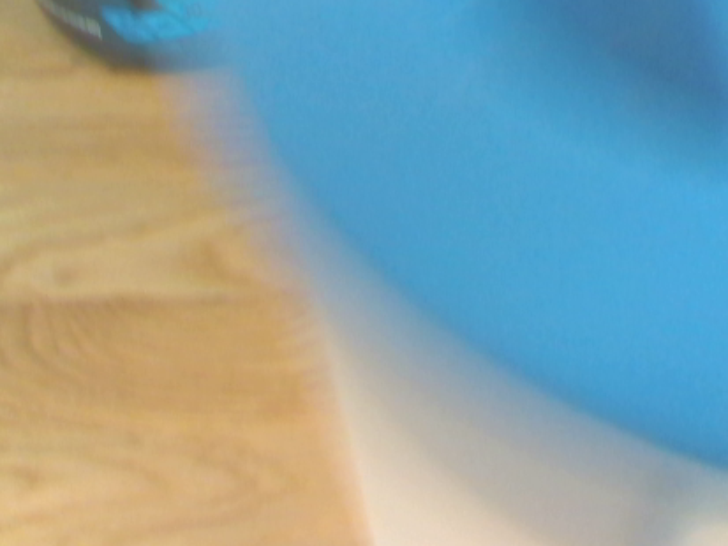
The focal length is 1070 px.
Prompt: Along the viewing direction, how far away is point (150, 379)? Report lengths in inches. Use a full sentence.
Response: From the lens, point (150, 379) is about 13.6 in away.

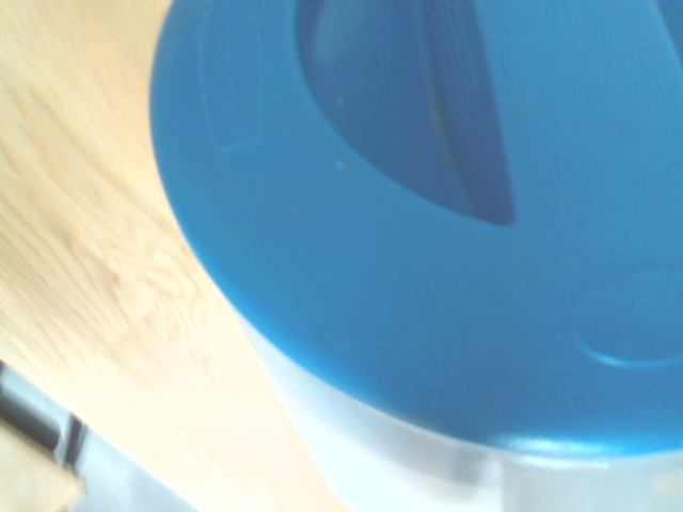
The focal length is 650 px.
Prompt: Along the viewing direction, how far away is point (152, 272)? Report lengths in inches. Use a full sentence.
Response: From the lens, point (152, 272) is about 18.3 in away.

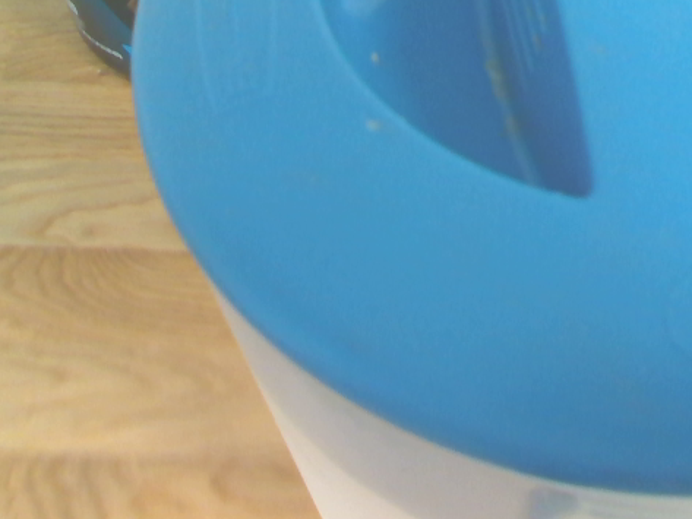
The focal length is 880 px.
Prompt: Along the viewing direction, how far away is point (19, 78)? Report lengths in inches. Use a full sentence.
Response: From the lens, point (19, 78) is about 18.9 in away.

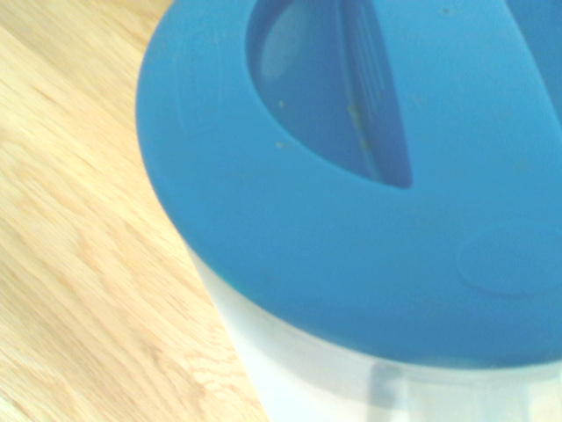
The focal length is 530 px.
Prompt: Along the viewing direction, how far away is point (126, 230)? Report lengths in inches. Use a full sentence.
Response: From the lens, point (126, 230) is about 14.8 in away.

